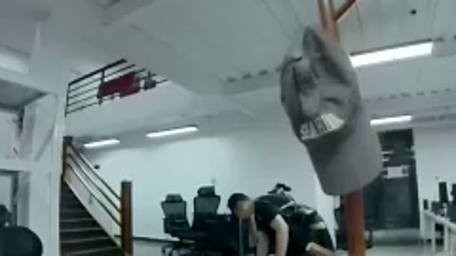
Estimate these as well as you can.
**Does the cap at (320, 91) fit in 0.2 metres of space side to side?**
yep

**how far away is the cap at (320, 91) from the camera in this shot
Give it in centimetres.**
The depth is 42.2 centimetres.

